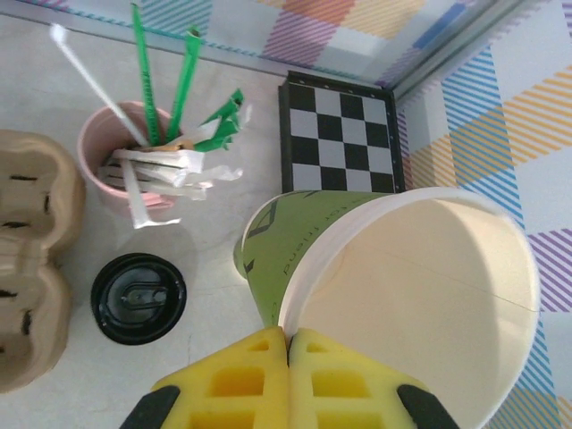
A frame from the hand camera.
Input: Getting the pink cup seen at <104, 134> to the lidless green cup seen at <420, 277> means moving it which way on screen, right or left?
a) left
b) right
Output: b
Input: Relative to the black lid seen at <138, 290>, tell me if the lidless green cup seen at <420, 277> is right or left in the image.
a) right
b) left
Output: a
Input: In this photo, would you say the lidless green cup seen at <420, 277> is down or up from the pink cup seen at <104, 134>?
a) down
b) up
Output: a
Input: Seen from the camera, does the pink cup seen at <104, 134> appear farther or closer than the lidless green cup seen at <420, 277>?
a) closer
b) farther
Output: b
